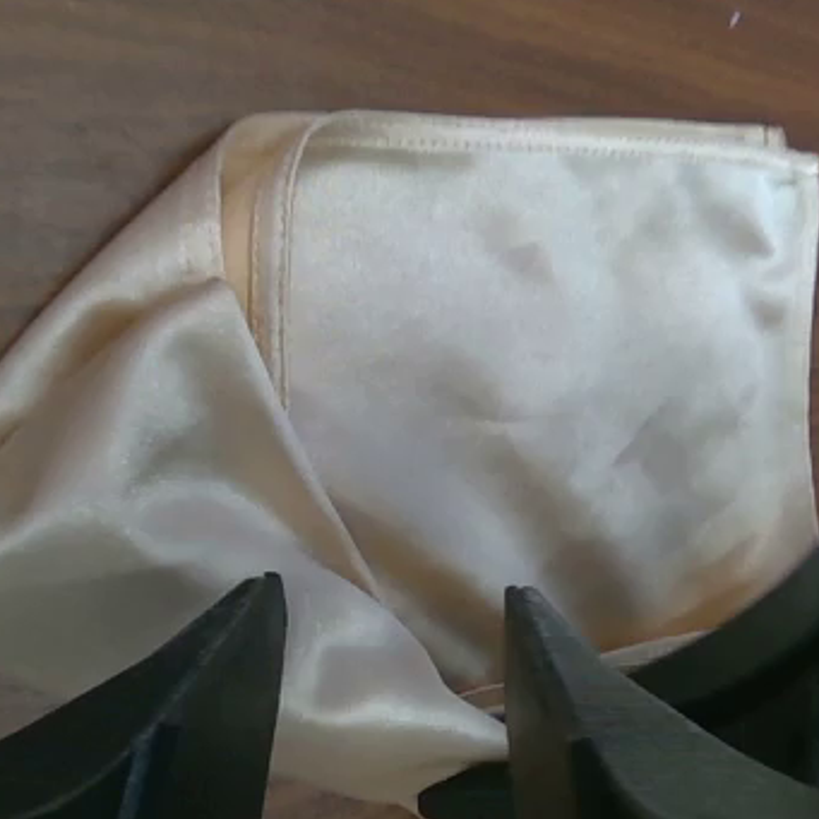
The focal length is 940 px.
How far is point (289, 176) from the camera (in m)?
0.203
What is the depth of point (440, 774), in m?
0.215
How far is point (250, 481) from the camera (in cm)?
19.5
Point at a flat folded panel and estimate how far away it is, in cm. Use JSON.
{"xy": [548, 347], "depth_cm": 25.3}
